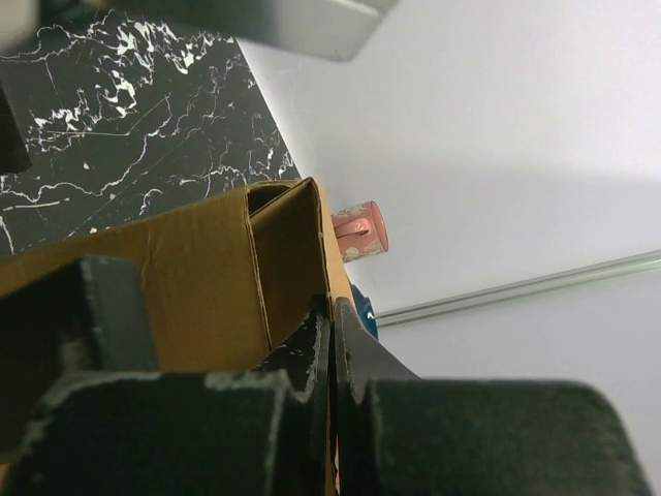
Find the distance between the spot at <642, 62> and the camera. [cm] Looks like 58.6 cm.
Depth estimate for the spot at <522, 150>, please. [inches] I'd say 26.7 in.
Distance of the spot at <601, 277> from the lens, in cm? It's roughly 79.2 cm from the lens.
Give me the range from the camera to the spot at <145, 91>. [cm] 36.5 cm, roughly.
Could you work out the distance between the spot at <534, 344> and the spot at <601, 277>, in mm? Roughly 209 mm in a straight line.
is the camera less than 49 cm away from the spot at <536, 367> No
